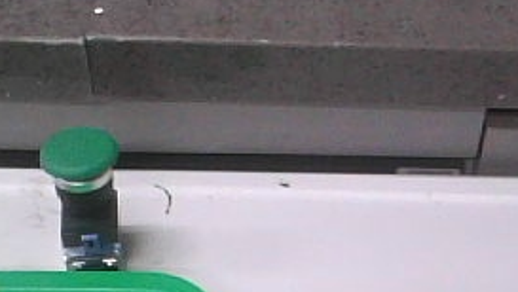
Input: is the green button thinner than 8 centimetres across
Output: Yes.
